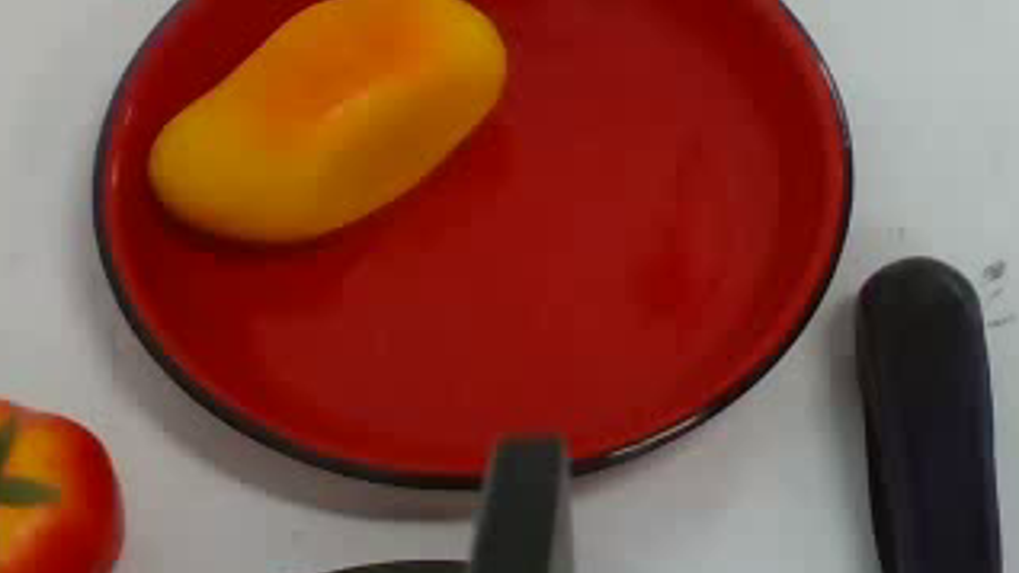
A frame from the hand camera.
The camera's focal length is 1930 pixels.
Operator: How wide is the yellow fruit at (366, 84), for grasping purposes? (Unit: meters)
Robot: approximately 0.065 m
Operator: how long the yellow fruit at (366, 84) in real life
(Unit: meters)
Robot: approximately 0.112 m
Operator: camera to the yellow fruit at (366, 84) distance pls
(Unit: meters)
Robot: approximately 0.609 m
